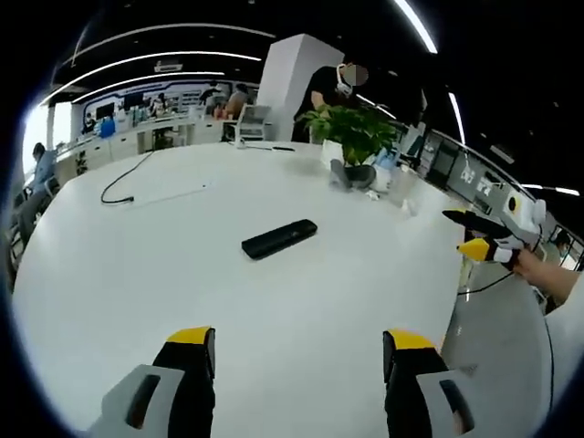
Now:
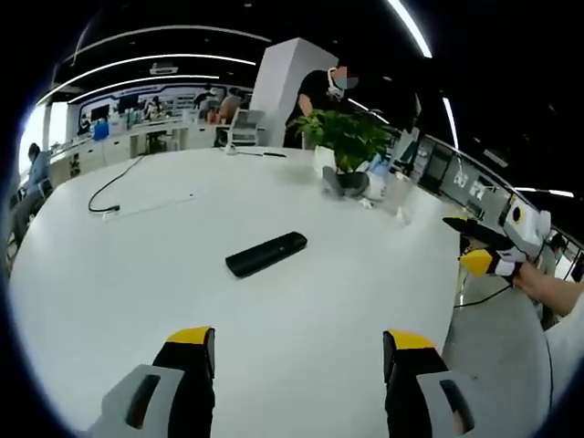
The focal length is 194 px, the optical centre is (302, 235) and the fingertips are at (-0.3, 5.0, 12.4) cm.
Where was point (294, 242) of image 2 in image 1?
[305, 228]
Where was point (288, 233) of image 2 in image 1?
[299, 220]
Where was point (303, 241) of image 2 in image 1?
[313, 228]
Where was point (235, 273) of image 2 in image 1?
[250, 255]
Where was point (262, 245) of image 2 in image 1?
[275, 231]
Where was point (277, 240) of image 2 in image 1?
[289, 226]
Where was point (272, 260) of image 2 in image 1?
[285, 244]
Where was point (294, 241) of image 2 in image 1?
[305, 228]
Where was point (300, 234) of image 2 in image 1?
[311, 221]
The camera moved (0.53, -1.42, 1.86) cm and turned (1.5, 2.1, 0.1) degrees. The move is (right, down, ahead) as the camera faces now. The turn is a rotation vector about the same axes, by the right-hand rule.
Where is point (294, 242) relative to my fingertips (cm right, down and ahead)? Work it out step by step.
Same point in image 1: (305, 228)
Lens distortion: small
Corrected for the turn = (305, 228) rotated by (-1.5, -2.1, -0.1) degrees = (298, 233)
Parallax in y = 233 - 242 = -9 px, too small to triangulate
Estimated depth ~ 34.3 cm
Right of the camera = (x - centre x) * depth / focal length = (294 - 302) * 34.3 / 194 = -1.4 cm
Down from the camera = (y - centre y) * depth / focal length = (242 - 235) * 34.3 / 194 = 1.2 cm
From the fingertips = (right, down, depth) - fingertips = (-1.4, 1.2, 34.3) - (-0.3, 5.0, 12.4) = (-1.1, -3.8, 21.9) cm
If I closed now, would that point be between the fingertips? no
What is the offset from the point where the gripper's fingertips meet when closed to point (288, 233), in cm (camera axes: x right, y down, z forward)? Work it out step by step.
Same point in image 1: (299, 220)
Lens distortion: small
Corrected for the turn = (299, 220) rotated by (-1.5, -2.1, -0.1) degrees = (292, 225)
Parallax in y = 225 - 233 = -8 px, too small to triangulate
Estimated depth ~ 36.3 cm
Right of the camera = (x - centre x) * depth / focal length = (288 - 302) * 36.3 / 194 = -2.6 cm
Down from the camera = (y - centre y) * depth / focal length = (233 - 235) * 36.3 / 194 = -0.4 cm
From the fingertips = (right, down, depth) - fingertips = (-2.6, -0.4, 36.3) - (-0.3, 5.0, 12.4) = (-2.3, -5.4, 23.9) cm
If I closed now, would that point be between the fingertips? no
